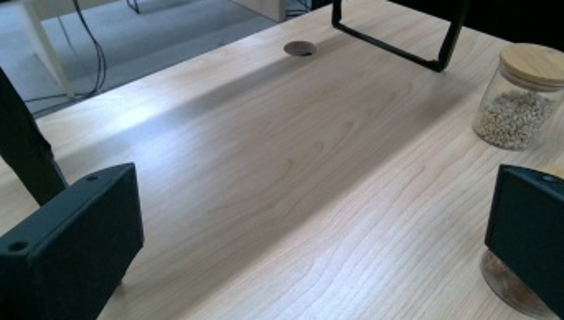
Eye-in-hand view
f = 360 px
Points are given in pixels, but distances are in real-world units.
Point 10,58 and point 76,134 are 79.9 inches apart.
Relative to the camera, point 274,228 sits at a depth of 11.3 inches.
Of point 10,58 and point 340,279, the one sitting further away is point 10,58.
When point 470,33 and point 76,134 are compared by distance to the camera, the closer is point 76,134.
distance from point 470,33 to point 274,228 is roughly 17.9 inches
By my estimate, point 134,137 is 14.5 inches from the camera.
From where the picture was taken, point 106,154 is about 13.5 inches away.
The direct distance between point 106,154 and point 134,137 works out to 1.3 inches.
